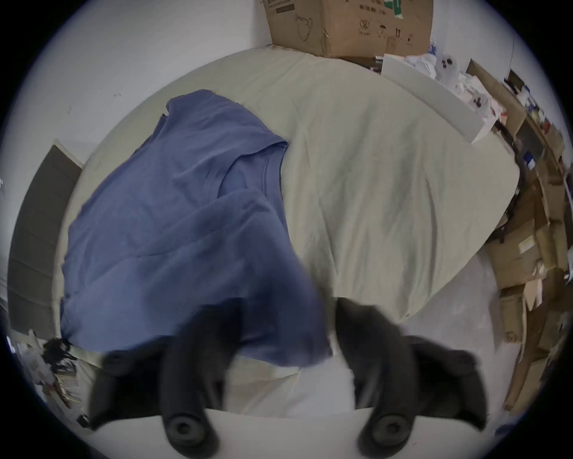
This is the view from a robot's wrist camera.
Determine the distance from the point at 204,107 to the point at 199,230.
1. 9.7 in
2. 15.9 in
1

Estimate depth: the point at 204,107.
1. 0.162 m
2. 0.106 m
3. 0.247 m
3

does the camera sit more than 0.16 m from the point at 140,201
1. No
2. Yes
2

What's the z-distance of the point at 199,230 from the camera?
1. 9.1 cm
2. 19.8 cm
2

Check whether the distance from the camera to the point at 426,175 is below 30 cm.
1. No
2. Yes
2

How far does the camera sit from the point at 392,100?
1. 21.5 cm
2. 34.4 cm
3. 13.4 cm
1

